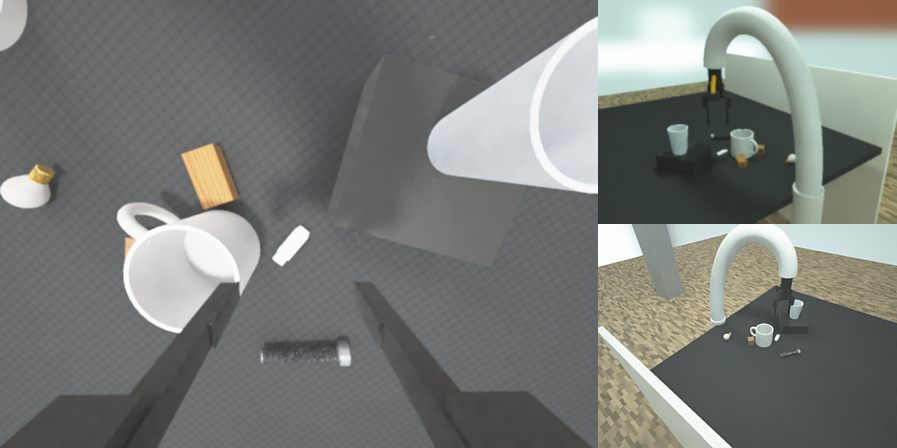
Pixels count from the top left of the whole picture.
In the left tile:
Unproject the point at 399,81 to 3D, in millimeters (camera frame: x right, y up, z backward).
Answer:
(74, 105, -163)

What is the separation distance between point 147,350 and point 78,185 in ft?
0.667

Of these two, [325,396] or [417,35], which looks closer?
[417,35]

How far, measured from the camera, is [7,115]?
0.725ft

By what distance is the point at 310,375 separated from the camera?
274mm

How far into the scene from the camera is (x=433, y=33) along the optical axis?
20.4cm

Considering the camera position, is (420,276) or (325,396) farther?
(325,396)

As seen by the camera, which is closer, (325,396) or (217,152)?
(217,152)

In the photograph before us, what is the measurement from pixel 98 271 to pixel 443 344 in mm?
409

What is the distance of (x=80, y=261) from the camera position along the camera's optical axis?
0.816 feet

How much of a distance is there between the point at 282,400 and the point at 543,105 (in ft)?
1.206

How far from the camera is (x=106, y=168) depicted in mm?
230

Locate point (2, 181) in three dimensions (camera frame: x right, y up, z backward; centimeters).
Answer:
(-31.2, 4.5, -23.3)

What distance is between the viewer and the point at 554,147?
4.97 inches

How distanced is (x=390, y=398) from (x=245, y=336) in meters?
0.198

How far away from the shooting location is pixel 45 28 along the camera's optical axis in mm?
207

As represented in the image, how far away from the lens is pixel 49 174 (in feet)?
0.706

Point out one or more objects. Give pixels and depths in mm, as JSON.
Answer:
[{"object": "block", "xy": [210, 175], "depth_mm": 209}, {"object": "cup", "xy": [511, 122], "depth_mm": 94}, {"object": "bolt", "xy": [308, 354], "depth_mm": 247}, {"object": "mug", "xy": [184, 260], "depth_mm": 239}, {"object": "plug", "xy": [291, 245], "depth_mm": 233}, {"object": "bulb", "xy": [29, 188], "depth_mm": 210}]
